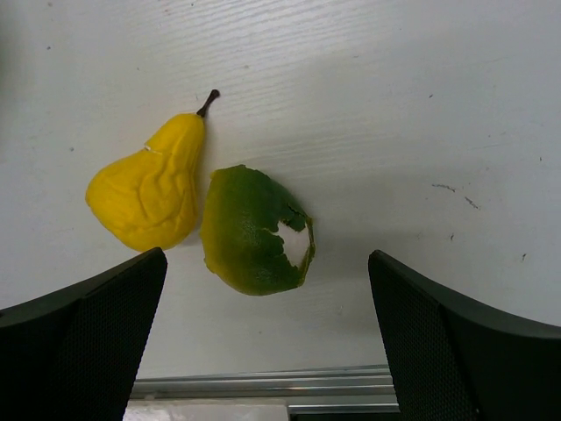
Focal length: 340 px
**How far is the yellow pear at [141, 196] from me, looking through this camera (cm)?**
18.9

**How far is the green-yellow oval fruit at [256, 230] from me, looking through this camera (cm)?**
18.2

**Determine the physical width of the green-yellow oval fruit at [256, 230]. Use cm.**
7.0

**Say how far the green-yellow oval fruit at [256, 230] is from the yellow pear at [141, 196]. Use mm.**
67

